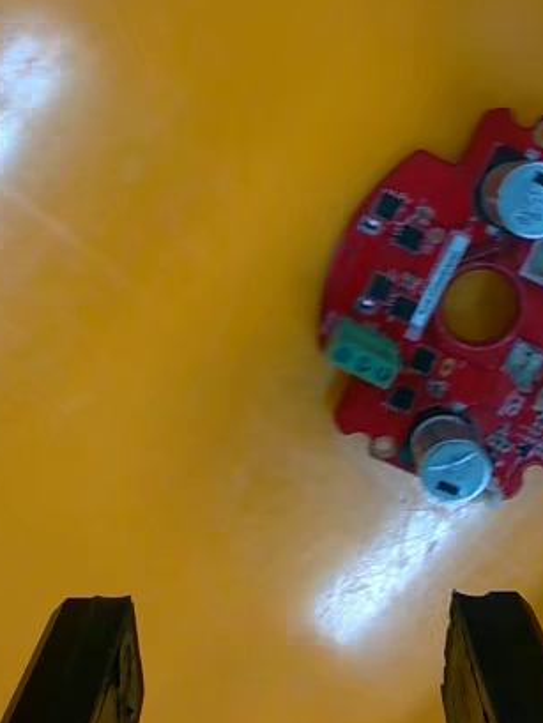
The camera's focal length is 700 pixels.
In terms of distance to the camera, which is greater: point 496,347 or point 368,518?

point 368,518

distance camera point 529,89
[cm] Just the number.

15.2

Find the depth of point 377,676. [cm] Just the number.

21.4

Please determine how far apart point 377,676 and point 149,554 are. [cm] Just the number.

8.0

